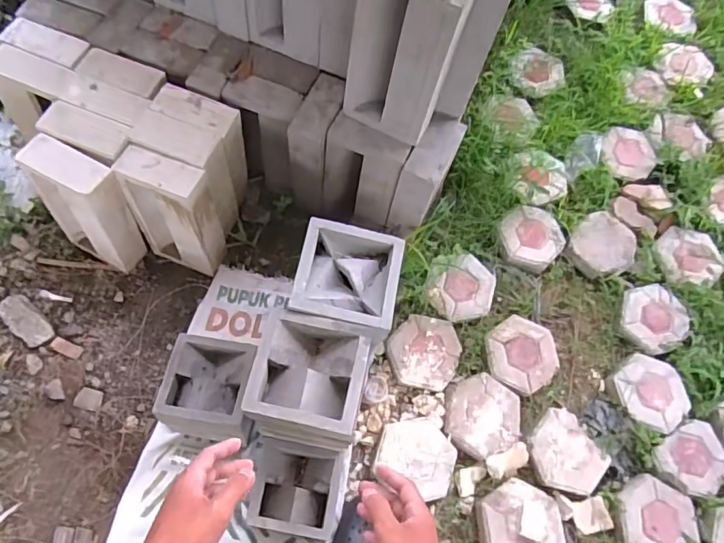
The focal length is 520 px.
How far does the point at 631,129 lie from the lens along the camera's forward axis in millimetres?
1694

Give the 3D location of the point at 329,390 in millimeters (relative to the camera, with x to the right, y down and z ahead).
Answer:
(-59, 218, 942)

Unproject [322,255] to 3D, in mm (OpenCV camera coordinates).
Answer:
(-81, -32, 1054)

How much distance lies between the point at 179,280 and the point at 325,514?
29.57 inches

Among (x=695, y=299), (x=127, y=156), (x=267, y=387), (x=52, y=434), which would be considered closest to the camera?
(x=267, y=387)

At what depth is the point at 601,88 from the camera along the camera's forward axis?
5.410 ft

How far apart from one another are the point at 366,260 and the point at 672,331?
0.991m

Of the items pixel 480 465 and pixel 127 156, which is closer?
pixel 127 156

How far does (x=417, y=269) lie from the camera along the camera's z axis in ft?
4.751

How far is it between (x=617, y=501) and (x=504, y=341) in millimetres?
479

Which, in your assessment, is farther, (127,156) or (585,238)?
(585,238)

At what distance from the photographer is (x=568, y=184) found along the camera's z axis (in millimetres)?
1601

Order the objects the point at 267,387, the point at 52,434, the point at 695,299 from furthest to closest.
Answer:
the point at 695,299 > the point at 52,434 > the point at 267,387

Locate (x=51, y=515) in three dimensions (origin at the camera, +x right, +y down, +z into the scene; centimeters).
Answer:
(-75.0, 58.8, 122.7)

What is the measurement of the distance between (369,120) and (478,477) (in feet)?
3.055

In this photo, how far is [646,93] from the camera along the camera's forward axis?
1.707m

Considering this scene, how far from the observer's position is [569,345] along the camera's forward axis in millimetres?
1494

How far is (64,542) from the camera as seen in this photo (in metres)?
1.210

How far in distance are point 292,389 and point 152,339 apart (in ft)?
2.141

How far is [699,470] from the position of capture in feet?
4.433

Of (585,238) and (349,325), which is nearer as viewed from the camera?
(349,325)

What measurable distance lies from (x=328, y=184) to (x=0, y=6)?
44.68 inches

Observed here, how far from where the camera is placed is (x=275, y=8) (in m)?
1.216
